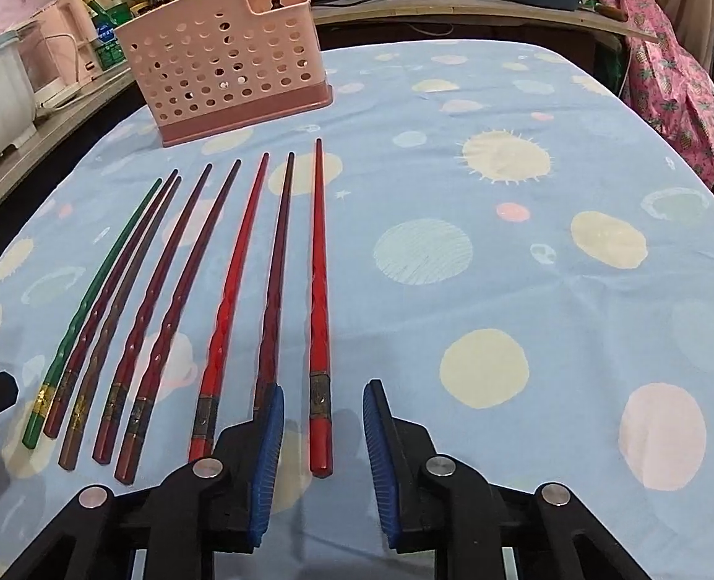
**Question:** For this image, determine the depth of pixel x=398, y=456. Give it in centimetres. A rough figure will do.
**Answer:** 8 cm

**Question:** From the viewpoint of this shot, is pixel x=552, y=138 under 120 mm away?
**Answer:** no

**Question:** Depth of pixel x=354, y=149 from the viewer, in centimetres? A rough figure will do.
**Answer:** 26 cm

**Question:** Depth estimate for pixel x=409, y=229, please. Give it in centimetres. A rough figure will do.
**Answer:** 20 cm

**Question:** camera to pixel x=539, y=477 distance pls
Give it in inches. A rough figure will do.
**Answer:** 4 in

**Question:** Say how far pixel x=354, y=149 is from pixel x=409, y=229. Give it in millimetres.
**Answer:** 98 mm

